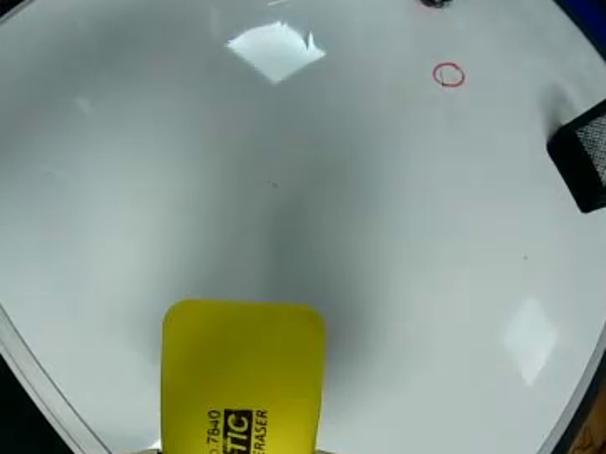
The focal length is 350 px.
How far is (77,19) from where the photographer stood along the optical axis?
0.676 feet

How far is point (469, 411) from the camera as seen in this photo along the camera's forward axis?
0.180 m

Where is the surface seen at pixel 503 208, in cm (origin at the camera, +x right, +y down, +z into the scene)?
(14.4, -2.0, 22.5)

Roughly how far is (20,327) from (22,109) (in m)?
0.149

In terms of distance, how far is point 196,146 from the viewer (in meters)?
0.189

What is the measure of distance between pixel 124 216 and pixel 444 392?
8.07 inches

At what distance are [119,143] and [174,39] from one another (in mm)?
91

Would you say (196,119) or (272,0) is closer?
(196,119)

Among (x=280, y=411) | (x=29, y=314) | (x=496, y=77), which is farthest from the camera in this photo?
(x=496, y=77)

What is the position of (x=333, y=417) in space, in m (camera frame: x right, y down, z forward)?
(0.019, 0.096, 0.162)

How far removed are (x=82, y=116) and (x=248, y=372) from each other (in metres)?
0.189

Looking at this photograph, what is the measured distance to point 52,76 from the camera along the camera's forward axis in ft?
0.614

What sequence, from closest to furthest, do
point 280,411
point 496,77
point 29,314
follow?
point 280,411
point 29,314
point 496,77

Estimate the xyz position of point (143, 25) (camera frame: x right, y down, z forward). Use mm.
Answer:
(-105, -155, 211)

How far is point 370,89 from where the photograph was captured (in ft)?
0.744

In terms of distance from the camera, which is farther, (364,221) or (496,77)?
(496,77)

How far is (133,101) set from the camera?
19.1cm

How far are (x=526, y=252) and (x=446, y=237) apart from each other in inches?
3.06

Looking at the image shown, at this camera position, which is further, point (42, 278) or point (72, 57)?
point (72, 57)

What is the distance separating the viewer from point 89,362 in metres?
0.143

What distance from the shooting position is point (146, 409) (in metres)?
0.143

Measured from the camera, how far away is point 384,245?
195mm

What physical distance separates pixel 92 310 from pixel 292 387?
0.399 feet
